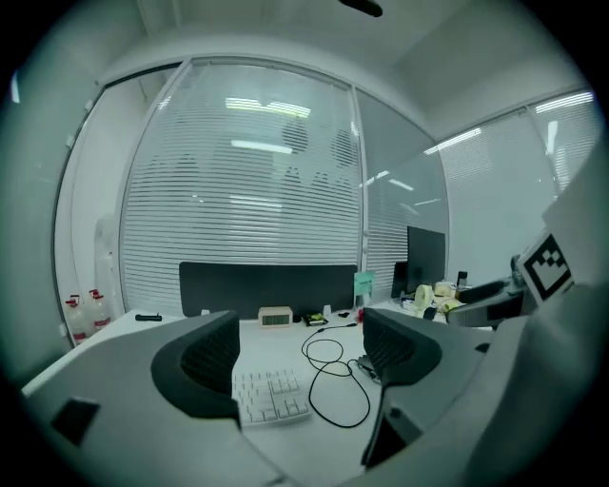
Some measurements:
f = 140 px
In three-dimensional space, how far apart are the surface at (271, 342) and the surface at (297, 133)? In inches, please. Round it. 41 in
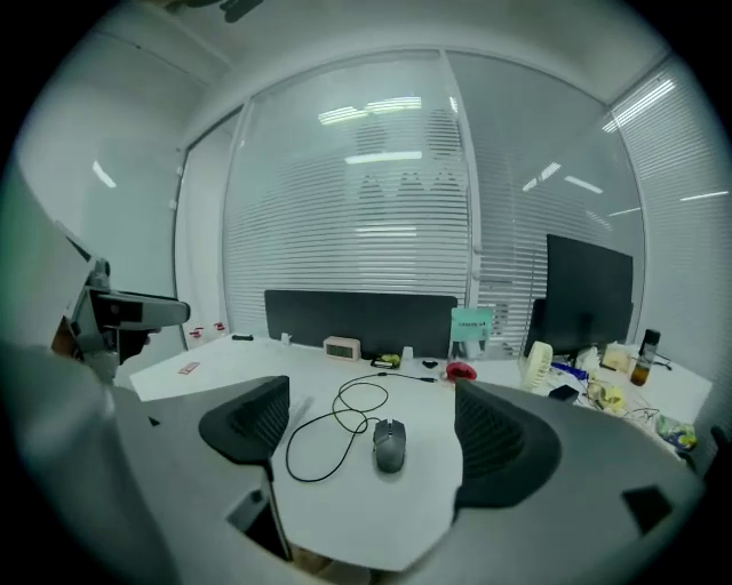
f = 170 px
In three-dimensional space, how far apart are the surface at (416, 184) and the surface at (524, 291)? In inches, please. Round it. 25 in
